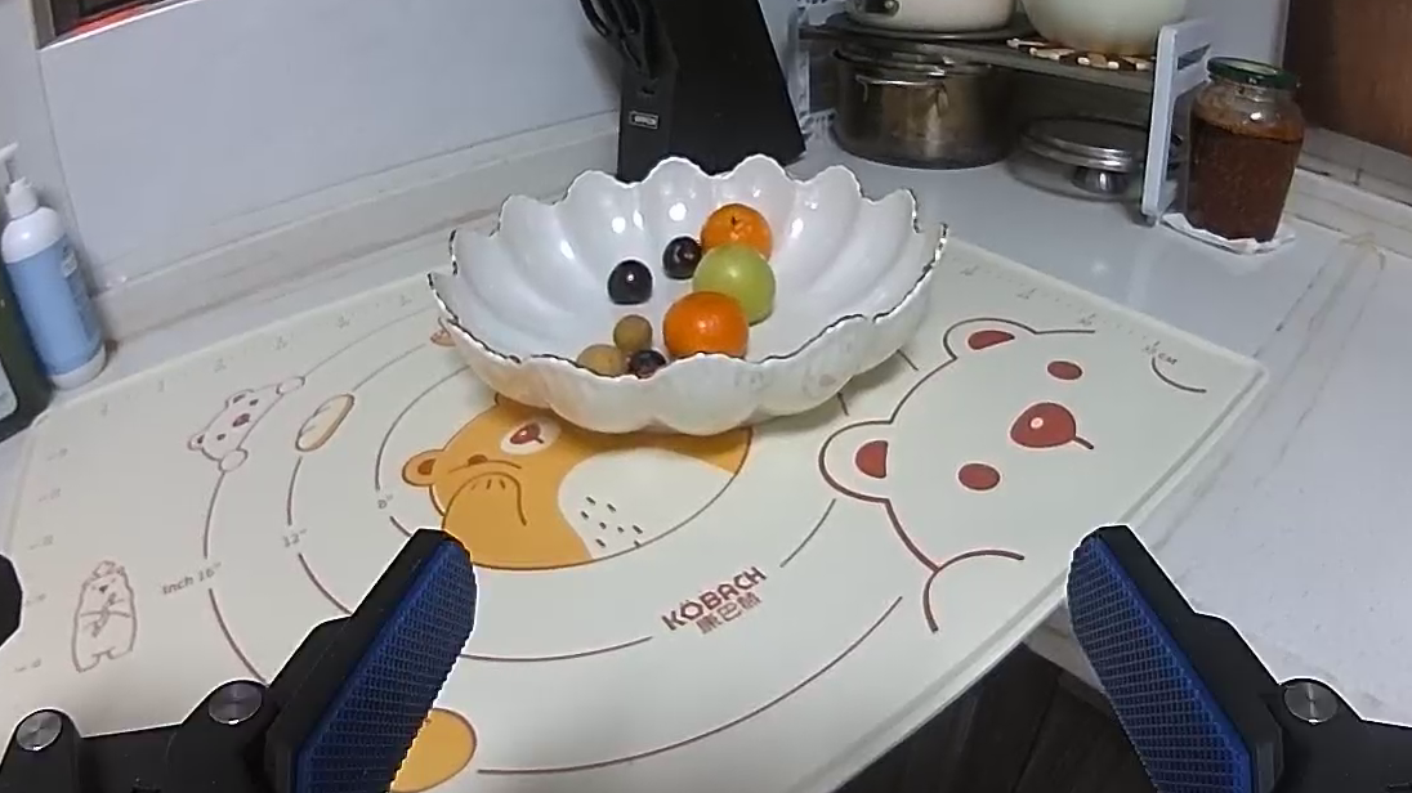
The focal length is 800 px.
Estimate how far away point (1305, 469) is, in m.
0.34
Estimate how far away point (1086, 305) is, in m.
0.50
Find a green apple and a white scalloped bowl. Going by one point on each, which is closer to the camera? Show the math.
Green apple: pixel (734, 279), depth: about 45.4 cm
White scalloped bowl: pixel (863, 250), depth: about 50.1 cm
Compare the depths: 45.4 < 50.1
Closer to the camera: green apple
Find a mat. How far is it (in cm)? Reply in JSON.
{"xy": [631, 623], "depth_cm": 28.4}
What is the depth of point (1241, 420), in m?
0.38
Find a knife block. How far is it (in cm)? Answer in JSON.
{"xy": [709, 57], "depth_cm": 66.9}
